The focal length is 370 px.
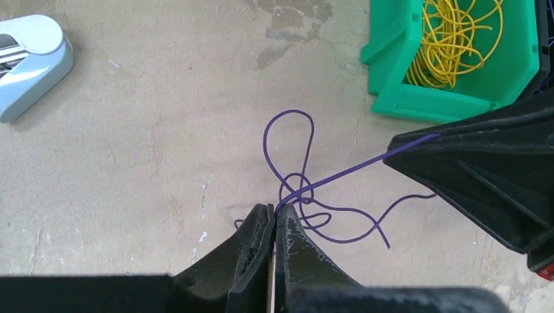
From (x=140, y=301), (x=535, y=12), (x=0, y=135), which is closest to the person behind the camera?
(x=140, y=301)

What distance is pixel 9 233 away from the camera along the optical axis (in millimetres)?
239

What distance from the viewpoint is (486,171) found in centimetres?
16.8

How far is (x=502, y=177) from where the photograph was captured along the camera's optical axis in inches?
6.53

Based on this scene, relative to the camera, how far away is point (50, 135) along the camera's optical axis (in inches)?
9.94

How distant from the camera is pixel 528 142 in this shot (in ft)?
0.469

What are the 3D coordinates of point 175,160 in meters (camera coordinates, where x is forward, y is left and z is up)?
(0.272, 0.074, -0.003)

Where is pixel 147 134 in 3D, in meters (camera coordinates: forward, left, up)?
(0.269, 0.093, 0.016)

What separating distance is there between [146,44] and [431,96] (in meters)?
0.225

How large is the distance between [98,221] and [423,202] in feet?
0.855

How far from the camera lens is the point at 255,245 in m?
0.098

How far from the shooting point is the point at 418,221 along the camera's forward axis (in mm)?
320

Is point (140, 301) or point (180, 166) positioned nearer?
point (140, 301)

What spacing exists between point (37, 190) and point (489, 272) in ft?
1.224

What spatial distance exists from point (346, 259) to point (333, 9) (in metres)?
0.217

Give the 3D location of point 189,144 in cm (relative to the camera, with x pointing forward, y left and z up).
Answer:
(27.6, 6.4, 0.9)

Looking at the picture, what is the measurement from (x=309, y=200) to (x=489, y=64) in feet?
0.660

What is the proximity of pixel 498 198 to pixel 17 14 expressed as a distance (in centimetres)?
32.1

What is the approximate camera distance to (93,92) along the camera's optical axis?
0.263 meters

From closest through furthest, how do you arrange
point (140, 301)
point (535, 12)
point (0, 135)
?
point (140, 301)
point (0, 135)
point (535, 12)

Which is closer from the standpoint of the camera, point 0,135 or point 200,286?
point 200,286

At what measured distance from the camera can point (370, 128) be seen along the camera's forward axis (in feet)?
1.050

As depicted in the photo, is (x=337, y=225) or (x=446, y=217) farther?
(x=446, y=217)
